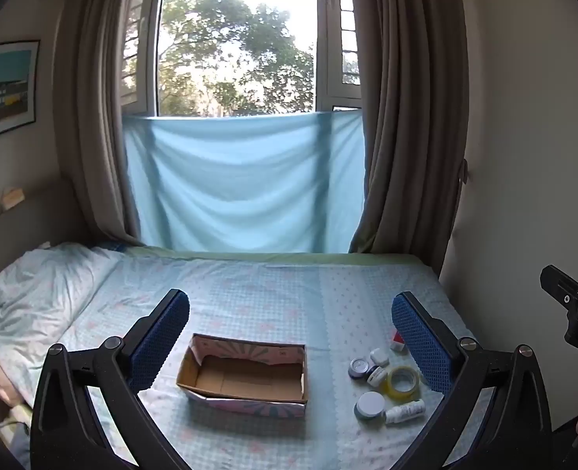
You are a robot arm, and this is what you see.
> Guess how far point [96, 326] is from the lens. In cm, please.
66.0 centimeters.
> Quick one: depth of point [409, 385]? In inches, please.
20.9 inches.
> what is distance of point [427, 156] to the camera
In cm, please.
89.5 centimeters.
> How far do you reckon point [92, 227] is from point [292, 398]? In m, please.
1.318 meters.
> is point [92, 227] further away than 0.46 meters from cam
Yep.
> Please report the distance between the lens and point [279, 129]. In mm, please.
1061 millimeters.
